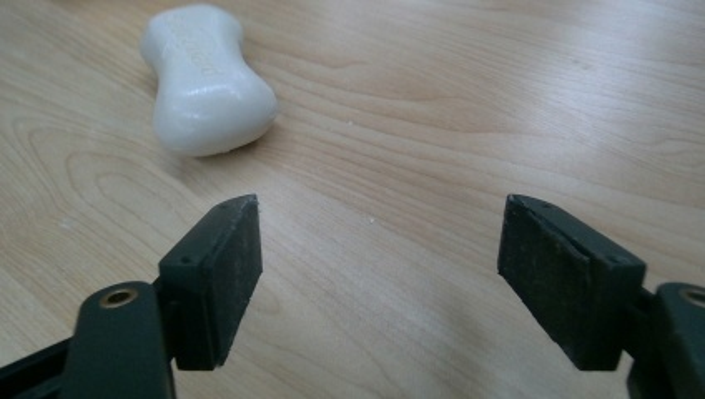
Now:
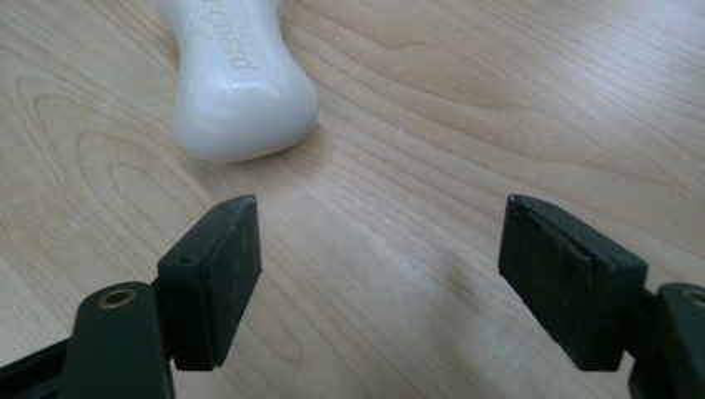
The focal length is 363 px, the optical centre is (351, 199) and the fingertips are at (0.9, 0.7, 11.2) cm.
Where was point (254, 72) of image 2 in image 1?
[220, 77]
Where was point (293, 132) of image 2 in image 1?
[257, 123]
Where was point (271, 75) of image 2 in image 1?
[235, 78]
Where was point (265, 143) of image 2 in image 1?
[233, 133]
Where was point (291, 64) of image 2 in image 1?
[250, 72]
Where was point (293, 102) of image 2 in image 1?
[254, 97]
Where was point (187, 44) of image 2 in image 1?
[164, 65]
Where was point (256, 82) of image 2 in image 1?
[223, 83]
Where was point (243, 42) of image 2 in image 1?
[211, 58]
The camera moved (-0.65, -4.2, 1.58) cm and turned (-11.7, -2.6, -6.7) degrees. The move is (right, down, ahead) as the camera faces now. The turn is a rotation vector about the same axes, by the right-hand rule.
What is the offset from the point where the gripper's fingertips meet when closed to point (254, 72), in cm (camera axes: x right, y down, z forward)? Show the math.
Match in image 1: (220, 77)
Lens distortion: small
With the camera's turn undone = (220, 77) rotated by (11.7, 2.6, 6.7) degrees = (247, -26)
Shift in y = -26 - 72 = -98 px
Pixels from centre = -26 - 199 = -225 px
Depth = (focal length × move down - pixels from centre × move ahead) / shift = (363 × (-4.2) - (-225) × 1.58) / (-98) = (-1524.6 - (-355.5)) / (-98) = -1169.1 / (-98) = 11.9 cm
Right of the camera = (x - centre x) × depth / focal length = (254 - 351) × 11.9 / 363 = -3.2 cm
Down from the camera = (y - centre y) × depth / focal length = (72 - 199) × 11.9 / 363 = -4.2 cm
From the fingertips = (right, down, depth) - fingertips = (-3.2, -4.2, 11.9) - (0.9, 0.7, 11.2) = (-4.1, -4.9, 0.7) cm
Between the fingers? no
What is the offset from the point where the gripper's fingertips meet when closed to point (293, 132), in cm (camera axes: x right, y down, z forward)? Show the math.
Match in image 1: (257, 123)
Lens distortion: small
With the camera's turn undone = (257, 123) rotated by (11.7, 2.6, 6.7) degrees = (283, 32)
Shift in y = 32 - 132 = -100 px
Pixels from centre = 32 - 199 = -167 px
Depth = (focal length × move down - pixels from centre × move ahead) / shift = (363 × (-4.2) - (-167) × 1.58) / (-100) = (-1524.6 - (-263.86)) / (-100) = -1260.74 / (-100) = 12.6 cm
Right of the camera = (x - centre x) × depth / focal length = (293 - 351) × 12.6 / 363 = -2.0 cm
Down from the camera = (y - centre y) × depth / focal length = (132 - 199) × 12.6 / 363 = -2.3 cm
From the fingertips = (right, down, depth) - fingertips = (-2.0, -2.3, 12.6) - (0.9, 0.7, 11.2) = (-2.9, -3.0, 1.4) cm
Between the fingers? no
